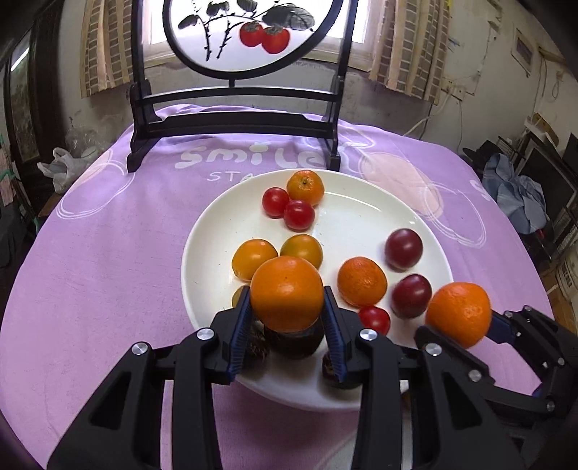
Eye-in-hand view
Is a leftward move in the image the correct choice for getting from the red cherry tomato at [300, 213] to the dark fruit at [404, 247]?
(A) no
(B) yes
Answer: (A)
If a robot sorting these two by position mixed up its rule and ordered them left-to-right instead of right-to-left, which comes first, the dark fruit at [404, 247] or the red cherry tomato at [300, 213]?
(A) the dark fruit
(B) the red cherry tomato
Answer: (B)
